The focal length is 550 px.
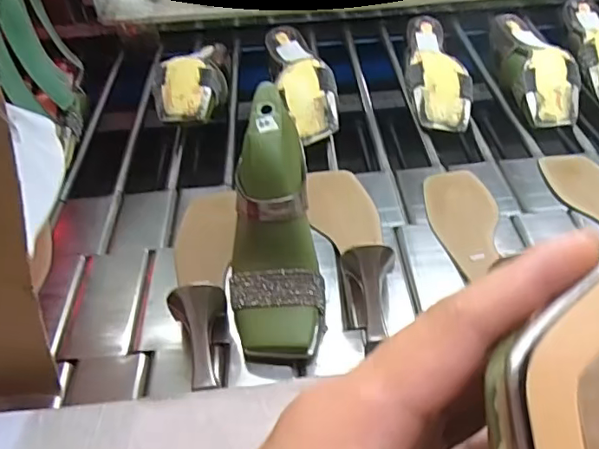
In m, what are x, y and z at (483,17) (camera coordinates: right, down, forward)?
(0.325, -0.366, 0.946)

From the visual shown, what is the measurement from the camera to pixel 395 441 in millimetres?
129

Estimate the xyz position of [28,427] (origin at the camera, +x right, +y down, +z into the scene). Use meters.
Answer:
(-0.182, 0.137, 0.380)

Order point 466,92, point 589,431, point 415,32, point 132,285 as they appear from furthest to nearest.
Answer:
point 415,32
point 466,92
point 132,285
point 589,431

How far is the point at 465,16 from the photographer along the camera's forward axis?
0.948 m

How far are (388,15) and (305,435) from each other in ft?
3.073

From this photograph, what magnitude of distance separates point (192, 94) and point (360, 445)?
625 mm

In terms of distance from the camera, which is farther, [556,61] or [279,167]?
[556,61]

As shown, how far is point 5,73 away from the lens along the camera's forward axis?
1.964ft

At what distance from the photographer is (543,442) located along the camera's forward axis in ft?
0.387

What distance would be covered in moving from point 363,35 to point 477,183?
454 mm

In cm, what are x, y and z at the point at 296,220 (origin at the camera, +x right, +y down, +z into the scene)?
(-0.2, -0.3, 47.6)

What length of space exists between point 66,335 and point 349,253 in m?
0.265

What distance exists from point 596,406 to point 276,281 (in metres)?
0.368

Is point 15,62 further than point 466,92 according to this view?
No

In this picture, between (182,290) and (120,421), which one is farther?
(182,290)

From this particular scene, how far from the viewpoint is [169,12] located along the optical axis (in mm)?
900

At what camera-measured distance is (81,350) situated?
0.485 meters

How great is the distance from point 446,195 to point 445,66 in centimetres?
21.0

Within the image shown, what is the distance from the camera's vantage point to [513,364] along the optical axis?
124mm

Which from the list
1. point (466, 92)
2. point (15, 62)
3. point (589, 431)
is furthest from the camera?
point (466, 92)

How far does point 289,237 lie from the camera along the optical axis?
0.477 meters

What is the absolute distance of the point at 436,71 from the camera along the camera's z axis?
0.706 meters
